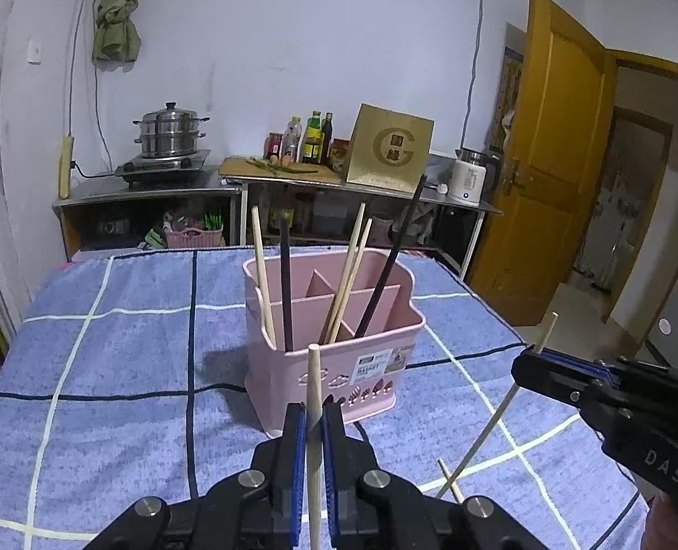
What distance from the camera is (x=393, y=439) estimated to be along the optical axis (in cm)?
29.6

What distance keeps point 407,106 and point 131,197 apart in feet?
4.34

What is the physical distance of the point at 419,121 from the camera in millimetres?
1134

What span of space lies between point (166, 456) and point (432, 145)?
70.35 inches

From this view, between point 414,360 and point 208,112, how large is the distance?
1457 millimetres

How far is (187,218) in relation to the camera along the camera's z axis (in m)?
1.15

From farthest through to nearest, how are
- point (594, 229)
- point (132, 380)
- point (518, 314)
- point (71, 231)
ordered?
1. point (594, 229)
2. point (518, 314)
3. point (71, 231)
4. point (132, 380)

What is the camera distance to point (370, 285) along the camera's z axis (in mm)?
360

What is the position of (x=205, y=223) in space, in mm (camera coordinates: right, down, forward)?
(-486, -203, 1162)

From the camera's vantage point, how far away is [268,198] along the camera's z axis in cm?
147.0

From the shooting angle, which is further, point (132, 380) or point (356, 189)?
point (356, 189)

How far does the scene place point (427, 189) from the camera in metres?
1.42

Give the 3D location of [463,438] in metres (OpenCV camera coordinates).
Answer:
(0.136, 0.168, 0.306)

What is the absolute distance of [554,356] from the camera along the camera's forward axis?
0.15 metres

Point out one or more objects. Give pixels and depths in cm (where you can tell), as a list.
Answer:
- cloth (102, 381): 28.3 cm
- pale chopstick (313, 468)
- pink basket (364, 376): 28.7 cm

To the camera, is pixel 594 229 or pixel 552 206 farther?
pixel 594 229

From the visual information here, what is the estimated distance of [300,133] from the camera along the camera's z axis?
4.835 feet

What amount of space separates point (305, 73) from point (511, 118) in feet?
3.20
